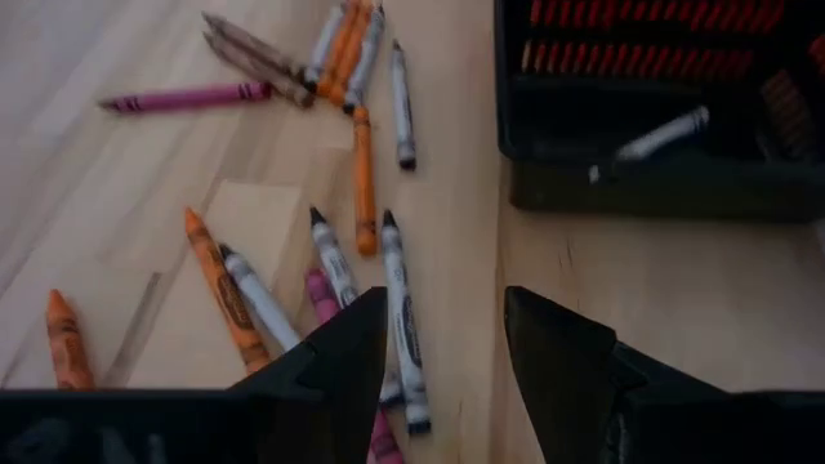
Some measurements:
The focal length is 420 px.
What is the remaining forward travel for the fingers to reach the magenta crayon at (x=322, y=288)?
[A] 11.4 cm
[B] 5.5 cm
B
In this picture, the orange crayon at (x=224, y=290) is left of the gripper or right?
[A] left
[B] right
A
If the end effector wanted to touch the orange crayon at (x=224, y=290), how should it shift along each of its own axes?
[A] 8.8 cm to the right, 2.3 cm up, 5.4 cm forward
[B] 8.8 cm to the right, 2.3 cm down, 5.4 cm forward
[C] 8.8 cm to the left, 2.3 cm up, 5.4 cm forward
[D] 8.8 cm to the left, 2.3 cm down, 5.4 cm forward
D
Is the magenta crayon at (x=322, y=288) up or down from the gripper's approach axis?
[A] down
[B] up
A
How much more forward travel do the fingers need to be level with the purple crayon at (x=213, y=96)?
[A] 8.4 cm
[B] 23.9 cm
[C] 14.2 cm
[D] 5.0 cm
C
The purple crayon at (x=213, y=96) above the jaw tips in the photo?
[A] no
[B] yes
B
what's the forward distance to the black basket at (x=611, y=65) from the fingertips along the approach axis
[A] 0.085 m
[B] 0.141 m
B
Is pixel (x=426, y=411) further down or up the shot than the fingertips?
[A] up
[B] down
B
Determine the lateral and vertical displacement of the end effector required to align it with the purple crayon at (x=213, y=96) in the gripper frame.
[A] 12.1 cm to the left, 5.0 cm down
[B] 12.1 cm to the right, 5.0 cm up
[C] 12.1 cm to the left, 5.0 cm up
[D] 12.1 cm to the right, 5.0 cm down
C
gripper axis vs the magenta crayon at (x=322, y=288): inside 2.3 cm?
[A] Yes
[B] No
B
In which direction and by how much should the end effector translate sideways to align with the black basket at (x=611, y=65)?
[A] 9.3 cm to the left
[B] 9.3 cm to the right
B
